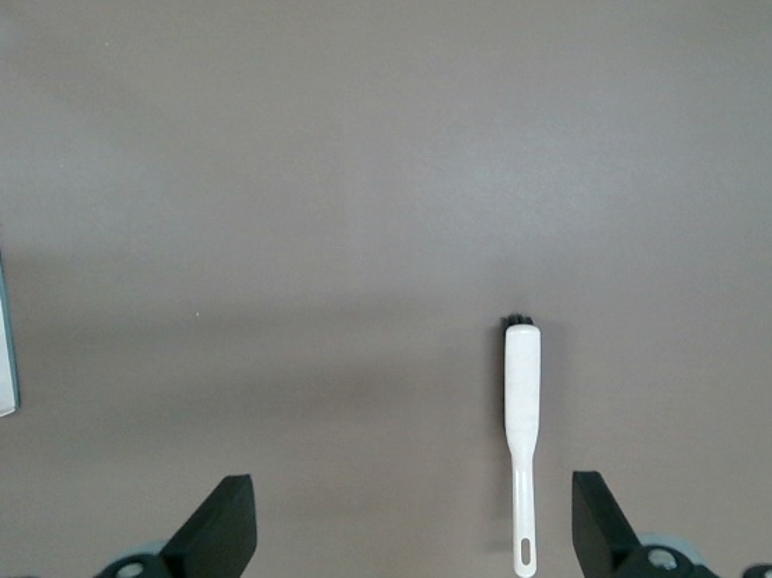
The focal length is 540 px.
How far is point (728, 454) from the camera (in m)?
0.655
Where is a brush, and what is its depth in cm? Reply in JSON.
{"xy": [520, 425], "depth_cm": 60.6}
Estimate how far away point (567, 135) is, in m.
0.615
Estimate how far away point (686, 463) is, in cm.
65.6
